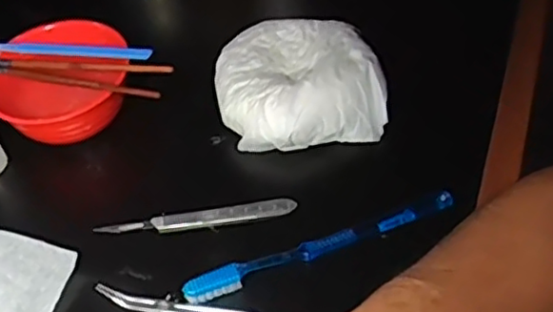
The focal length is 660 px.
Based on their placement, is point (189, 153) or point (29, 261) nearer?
point (29, 261)

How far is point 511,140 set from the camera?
50.7 centimetres

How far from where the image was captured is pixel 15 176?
1.679 ft

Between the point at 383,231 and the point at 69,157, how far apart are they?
0.243 metres

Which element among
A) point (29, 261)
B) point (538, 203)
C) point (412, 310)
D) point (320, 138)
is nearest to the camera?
point (412, 310)

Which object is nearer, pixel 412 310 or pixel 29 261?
pixel 412 310

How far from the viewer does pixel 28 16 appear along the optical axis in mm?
641

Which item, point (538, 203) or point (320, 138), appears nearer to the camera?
point (538, 203)

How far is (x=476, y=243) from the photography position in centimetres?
35.3

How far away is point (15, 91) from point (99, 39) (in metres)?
0.074

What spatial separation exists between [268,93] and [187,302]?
0.160m

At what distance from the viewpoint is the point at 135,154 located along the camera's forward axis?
513 millimetres

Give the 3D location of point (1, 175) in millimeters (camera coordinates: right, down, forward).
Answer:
(-213, 15, 511)

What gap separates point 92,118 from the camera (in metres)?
0.492

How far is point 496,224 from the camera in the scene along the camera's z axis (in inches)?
14.11

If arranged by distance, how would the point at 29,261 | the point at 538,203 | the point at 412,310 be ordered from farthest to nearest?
the point at 29,261 > the point at 538,203 > the point at 412,310

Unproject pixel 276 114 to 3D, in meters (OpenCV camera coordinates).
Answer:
(0.000, -0.030, 0.475)

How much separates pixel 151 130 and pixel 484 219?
26.1 centimetres

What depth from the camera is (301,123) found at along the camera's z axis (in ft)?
1.556

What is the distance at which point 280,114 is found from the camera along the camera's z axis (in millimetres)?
473

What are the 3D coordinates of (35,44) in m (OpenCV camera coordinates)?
(-0.186, -0.086, 0.511)

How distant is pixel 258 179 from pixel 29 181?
177 mm

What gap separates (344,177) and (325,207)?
33 millimetres
